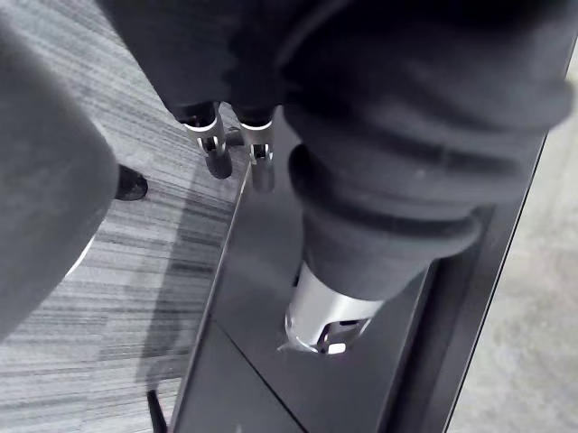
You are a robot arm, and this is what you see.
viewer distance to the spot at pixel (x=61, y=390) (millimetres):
566
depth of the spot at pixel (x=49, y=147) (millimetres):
123
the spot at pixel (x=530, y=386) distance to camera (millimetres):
147
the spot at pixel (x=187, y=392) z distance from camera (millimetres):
471
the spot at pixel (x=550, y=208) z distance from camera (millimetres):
155
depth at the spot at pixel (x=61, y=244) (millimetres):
154
